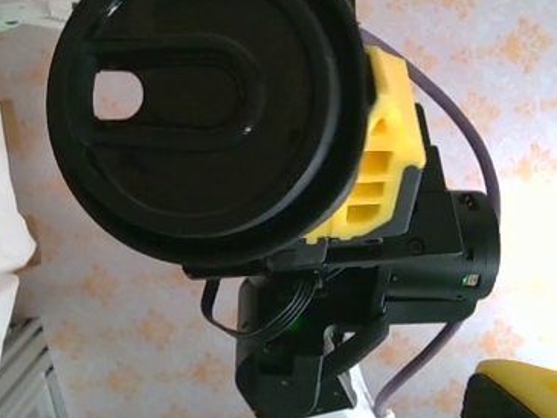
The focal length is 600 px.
> What's the as-the-crow-flies distance from pixel [9, 196] to the black lid at [200, 83]?
A) 1316 mm
B) 895 mm
C) 609 mm
C
> Estimate how far from the lens the black lid at [200, 83] is.
A) 554 mm
B) 289 mm
C) 1062 mm
D) 151 mm
D
> Distance of pixel [226, 344] from the lens?
A) 800 mm
B) 204 mm
C) 404 mm
D) 103 mm
A
